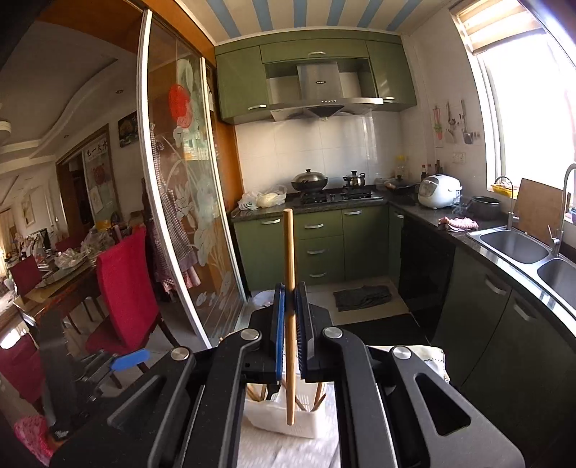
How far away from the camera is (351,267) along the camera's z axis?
1.856 meters

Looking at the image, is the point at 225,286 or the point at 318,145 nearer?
the point at 225,286

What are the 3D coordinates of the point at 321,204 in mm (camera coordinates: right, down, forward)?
(275, -264, 1721)

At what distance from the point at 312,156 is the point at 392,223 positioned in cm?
99.5

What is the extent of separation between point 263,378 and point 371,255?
1.893 meters

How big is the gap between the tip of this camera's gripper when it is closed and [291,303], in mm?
11

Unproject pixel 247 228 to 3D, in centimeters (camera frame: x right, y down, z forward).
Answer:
(-30.6, -7.8, 175.6)

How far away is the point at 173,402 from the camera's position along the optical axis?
1.74 inches

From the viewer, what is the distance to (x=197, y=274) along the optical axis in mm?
1128

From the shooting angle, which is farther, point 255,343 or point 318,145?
point 318,145

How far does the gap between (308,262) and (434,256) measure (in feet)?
3.448

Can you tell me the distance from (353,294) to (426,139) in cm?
153.6

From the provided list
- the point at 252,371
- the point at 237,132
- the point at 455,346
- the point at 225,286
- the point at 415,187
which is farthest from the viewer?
the point at 237,132

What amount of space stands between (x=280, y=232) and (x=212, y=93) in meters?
1.303

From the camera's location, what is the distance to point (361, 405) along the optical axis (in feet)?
0.143

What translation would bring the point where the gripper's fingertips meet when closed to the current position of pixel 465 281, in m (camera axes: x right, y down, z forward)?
(0.794, 0.158, 0.605)

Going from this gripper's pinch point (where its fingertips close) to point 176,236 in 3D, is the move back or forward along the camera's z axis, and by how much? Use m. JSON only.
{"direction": "forward", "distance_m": 0.833}

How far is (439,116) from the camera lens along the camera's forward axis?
1295 mm

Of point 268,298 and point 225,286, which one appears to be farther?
point 268,298

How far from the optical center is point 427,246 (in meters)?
1.073

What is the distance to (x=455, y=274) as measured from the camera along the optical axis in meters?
0.815

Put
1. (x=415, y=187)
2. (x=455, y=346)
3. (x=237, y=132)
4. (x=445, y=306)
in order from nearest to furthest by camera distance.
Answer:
1. (x=455, y=346)
2. (x=445, y=306)
3. (x=415, y=187)
4. (x=237, y=132)

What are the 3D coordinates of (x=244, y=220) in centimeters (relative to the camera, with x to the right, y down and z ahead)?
(-33.2, -13.7, 173.5)

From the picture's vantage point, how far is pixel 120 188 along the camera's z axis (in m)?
2.256

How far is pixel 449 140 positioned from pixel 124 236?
2946 mm

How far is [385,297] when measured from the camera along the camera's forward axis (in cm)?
168.1

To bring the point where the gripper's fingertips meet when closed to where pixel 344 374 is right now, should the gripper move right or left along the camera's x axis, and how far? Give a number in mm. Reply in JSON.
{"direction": "right", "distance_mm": 16}
